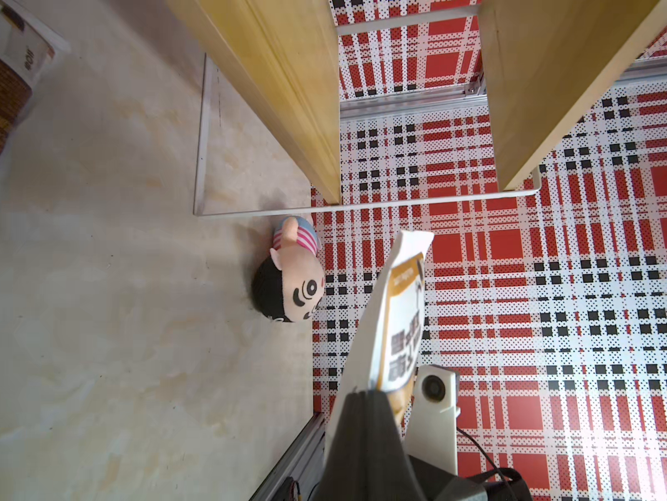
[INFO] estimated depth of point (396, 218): 72.0 centimetres
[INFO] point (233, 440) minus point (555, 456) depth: -19.9 centimetres
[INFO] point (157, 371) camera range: 27.4 centimetres
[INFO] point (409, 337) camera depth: 11.1 centimetres
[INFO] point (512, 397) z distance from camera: 60.6 centimetres
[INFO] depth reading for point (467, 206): 67.7 centimetres
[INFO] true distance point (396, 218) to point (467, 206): 18.0 centimetres
